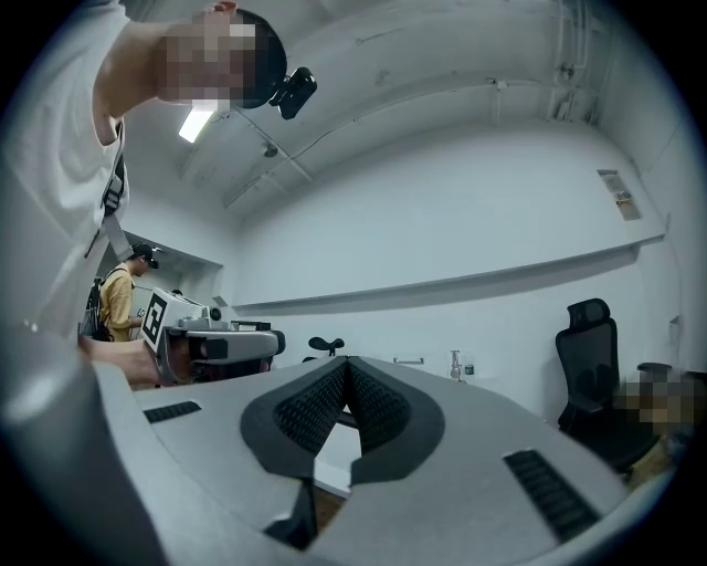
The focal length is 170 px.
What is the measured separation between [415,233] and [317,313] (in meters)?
1.19

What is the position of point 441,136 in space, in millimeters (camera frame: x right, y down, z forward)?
(903, -1419, 1234)

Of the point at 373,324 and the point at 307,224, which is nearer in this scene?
the point at 373,324

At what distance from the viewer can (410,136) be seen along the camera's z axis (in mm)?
1412

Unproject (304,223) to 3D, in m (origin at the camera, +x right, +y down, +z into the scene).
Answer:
(-0.539, -0.658, 1.881)

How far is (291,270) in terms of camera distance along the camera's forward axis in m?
1.81

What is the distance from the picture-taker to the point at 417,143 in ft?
4.45

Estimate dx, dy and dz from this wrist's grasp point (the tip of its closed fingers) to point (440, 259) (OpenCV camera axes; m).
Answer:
(0.635, -0.196, 0.974)

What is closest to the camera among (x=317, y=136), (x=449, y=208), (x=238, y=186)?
(x=449, y=208)

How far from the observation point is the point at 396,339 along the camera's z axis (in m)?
1.25

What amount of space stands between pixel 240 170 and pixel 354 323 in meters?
2.65

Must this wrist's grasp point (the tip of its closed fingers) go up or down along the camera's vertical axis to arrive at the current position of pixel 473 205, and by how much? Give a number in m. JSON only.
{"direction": "up", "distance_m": 0.606}

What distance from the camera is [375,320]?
1373 mm

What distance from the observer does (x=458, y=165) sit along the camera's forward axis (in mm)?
1111

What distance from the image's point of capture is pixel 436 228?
1131mm

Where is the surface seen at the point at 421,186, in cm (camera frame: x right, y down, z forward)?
(60.5, -79.4, 125.3)

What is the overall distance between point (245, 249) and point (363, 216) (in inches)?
85.22

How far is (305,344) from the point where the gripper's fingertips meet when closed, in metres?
1.76

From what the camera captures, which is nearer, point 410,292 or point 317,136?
point 410,292

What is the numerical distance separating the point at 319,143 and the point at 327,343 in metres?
2.08

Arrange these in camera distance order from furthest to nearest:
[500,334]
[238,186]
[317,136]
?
1. [238,186]
2. [317,136]
3. [500,334]

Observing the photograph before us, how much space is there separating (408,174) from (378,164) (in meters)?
0.39

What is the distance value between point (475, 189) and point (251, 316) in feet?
9.98

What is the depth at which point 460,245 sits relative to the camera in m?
1.02

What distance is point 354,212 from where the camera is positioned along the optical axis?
1.54 metres

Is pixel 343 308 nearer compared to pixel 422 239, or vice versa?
pixel 422 239

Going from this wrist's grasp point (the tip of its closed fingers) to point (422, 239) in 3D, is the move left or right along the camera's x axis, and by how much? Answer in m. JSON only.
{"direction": "right", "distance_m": 0.545}
